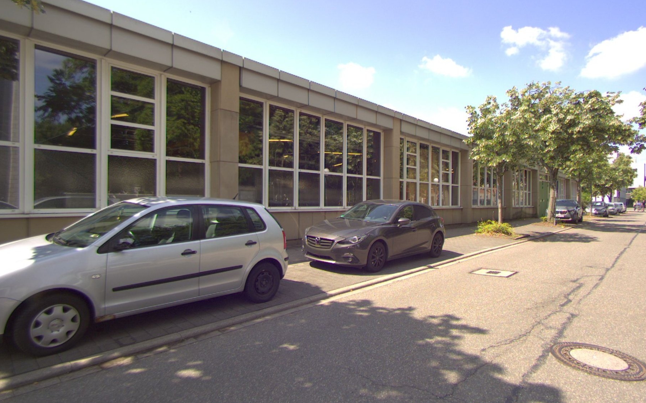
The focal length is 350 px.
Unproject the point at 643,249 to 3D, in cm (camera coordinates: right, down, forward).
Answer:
(957, 139, 1025)

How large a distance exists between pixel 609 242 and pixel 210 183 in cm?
1344

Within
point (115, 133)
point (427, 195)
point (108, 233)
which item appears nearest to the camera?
point (108, 233)

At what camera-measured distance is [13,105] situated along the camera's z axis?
635 cm

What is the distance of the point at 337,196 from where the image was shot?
1421 centimetres

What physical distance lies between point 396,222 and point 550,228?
541 inches

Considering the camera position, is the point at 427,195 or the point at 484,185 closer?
the point at 427,195

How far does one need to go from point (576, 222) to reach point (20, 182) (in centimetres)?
2718

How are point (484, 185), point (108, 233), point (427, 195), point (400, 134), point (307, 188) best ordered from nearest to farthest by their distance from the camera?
1. point (108, 233)
2. point (307, 188)
3. point (400, 134)
4. point (427, 195)
5. point (484, 185)

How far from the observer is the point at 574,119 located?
1764 cm

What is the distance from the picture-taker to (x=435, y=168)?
719 inches

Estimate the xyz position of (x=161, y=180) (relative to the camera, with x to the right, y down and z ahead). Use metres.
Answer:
(-3.72, -0.47, 8.24)

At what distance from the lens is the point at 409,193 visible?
16.4 metres

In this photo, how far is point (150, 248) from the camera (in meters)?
4.04

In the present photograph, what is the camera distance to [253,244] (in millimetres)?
5093

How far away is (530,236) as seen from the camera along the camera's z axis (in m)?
14.5

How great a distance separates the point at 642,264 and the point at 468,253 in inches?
147

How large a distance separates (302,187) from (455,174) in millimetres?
10920

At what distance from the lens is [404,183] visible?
16.3 meters

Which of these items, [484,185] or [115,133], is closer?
[484,185]

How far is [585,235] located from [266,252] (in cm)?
1473

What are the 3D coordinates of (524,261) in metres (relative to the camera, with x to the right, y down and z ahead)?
(4.84, 1.39, 8.35)

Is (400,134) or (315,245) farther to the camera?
(400,134)
